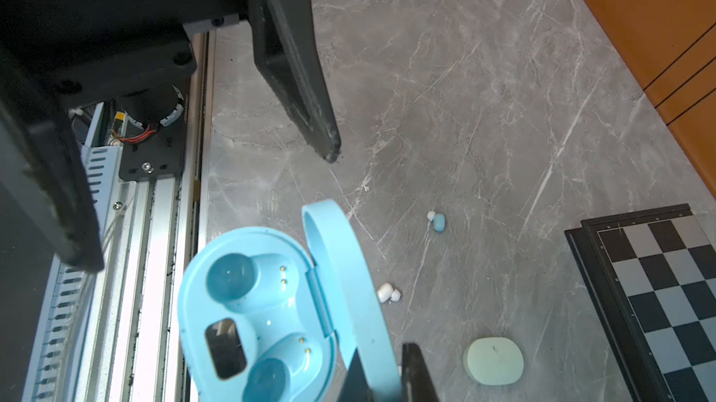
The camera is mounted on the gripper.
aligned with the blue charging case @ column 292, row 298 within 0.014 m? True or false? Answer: false
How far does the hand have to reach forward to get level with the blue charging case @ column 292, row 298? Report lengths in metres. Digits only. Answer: 0.015
